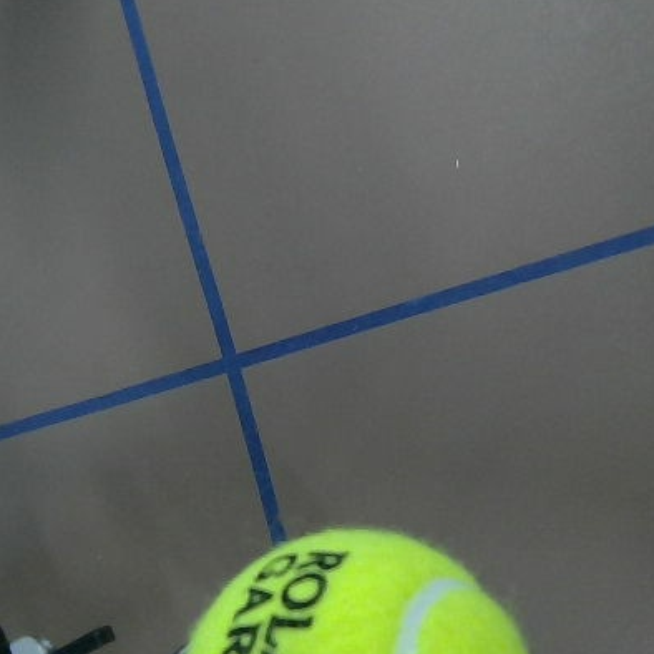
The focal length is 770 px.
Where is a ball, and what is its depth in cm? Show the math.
Pixel: (352, 629)
Opposite edges: (193, 631), (517, 631)
Apparent span = 517 - 193 = 324 px
True span ≈ 5.8 cm
Depth = focal length · true span / apparent span = 770 · 5.8 / 324 = 13.8 cm
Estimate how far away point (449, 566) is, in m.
0.141
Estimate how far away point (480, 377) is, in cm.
45.3
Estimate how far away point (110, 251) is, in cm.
52.3
